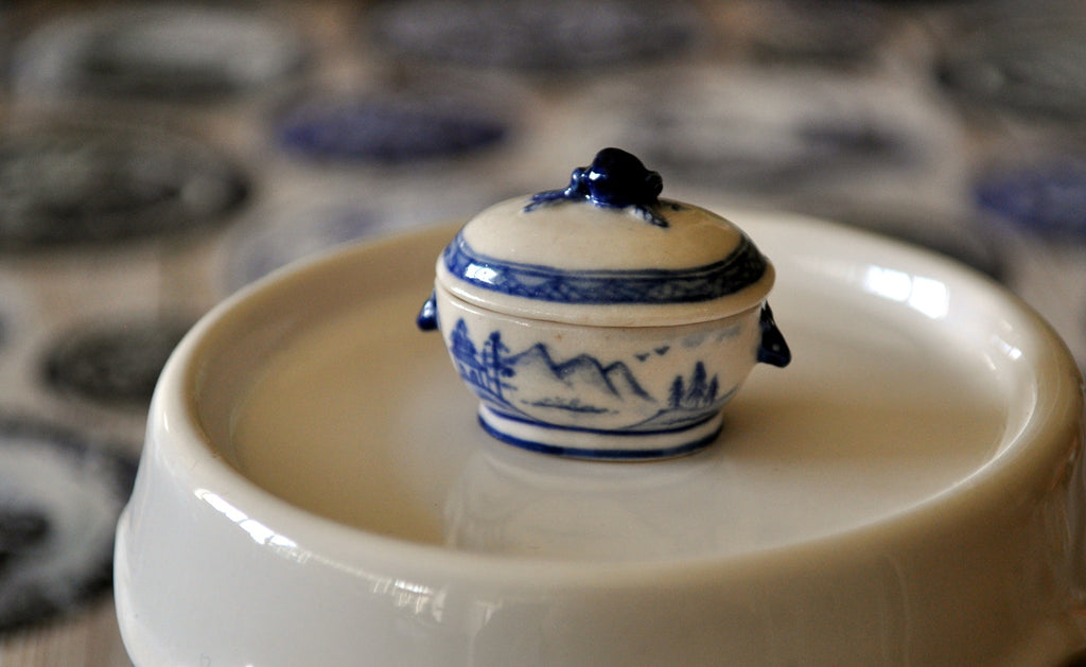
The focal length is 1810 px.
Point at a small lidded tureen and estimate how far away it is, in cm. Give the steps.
Location: (603, 317)
Opposite edges: (424, 304), (780, 334)
Apparent span = √((780 − 424)² + (334 − 304)²) = 357 px
Physical span ≈ 3.6 cm
Depth = focal length × physical span ÷ apparent span = 1810 × 3.6 ÷ 357 = 18.3 cm
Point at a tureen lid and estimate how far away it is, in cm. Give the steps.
Location: (606, 256)
Opposite edges: (447, 249), (769, 262)
Apparent span = √((769 − 447)² + (262 − 249)²) = 322 px
Physical span ≈ 3.2 cm
Depth = focal length × physical span ÷ apparent span = 1810 × 3.2 ÷ 322 = 18.0 cm
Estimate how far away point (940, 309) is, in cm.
21.8
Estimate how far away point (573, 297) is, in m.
0.178
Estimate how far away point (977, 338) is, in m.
0.209
